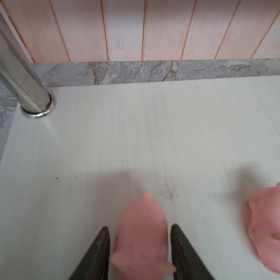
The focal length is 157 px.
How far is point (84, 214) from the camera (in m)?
0.109
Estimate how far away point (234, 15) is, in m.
0.250
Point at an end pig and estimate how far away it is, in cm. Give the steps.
Pixel: (142, 237)
Opposite edges: (114, 243), (167, 233)
Apparent span = sqrt((167 - 114)^2 + (243 - 233)^2) = 54 px
Actual span ≈ 2.9 cm
Distance = focal length * actual span / apparent span = 157 * 2.9 / 54 = 8.4 cm
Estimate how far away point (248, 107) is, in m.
0.155
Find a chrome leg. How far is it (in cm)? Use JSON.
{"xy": [17, 72], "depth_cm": 11.1}
